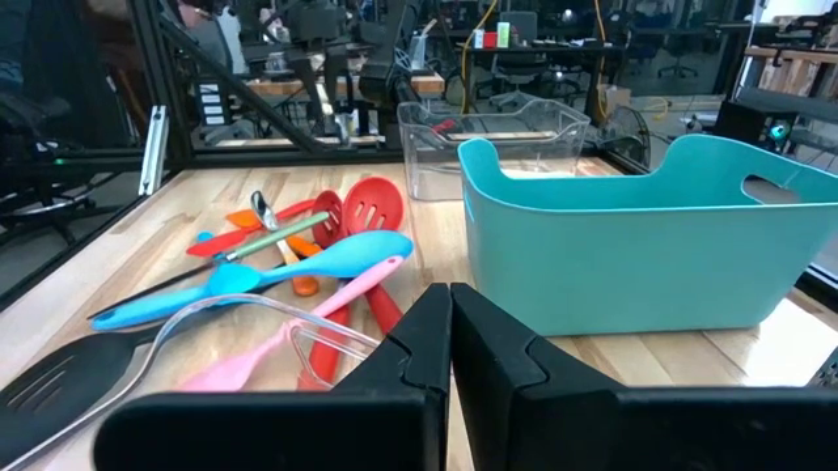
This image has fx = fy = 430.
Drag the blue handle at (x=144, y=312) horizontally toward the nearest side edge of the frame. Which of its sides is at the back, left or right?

Right.

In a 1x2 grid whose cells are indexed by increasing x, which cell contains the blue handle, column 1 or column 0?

Column 0.

